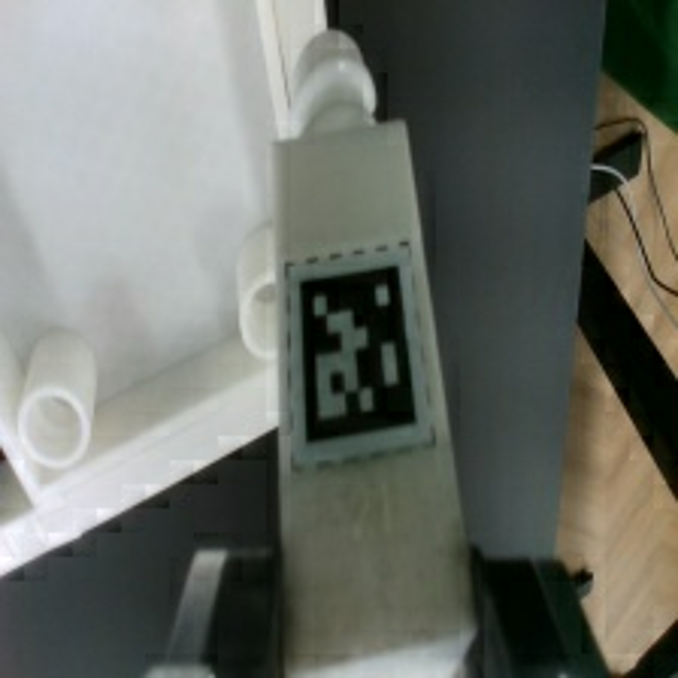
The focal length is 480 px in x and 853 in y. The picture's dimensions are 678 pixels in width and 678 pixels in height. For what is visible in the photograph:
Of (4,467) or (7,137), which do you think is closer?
(7,137)

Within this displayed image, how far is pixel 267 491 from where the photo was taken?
13.53 inches

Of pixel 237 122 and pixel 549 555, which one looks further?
pixel 549 555

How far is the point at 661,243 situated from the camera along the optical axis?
4.432ft

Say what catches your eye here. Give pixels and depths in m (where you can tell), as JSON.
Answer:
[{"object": "slab", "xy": [122, 273], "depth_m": 0.252}, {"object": "leg", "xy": [355, 334]}]

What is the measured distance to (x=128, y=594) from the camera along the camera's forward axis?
0.345 metres

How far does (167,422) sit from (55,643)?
167mm

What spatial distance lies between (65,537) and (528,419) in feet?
1.085

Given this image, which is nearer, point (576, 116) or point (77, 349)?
point (77, 349)

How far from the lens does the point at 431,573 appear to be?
0.077 metres

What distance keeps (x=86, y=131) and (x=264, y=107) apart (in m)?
0.082

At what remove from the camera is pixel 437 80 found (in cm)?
26.2

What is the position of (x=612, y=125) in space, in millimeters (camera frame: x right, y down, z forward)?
(668, -291, 1193)

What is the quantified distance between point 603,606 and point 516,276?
82.82 inches

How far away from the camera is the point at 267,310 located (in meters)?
0.257

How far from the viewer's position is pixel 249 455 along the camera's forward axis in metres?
0.327

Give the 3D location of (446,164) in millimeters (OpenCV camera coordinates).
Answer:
(61, -56, 283)

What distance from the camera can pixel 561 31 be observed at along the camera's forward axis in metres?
0.271
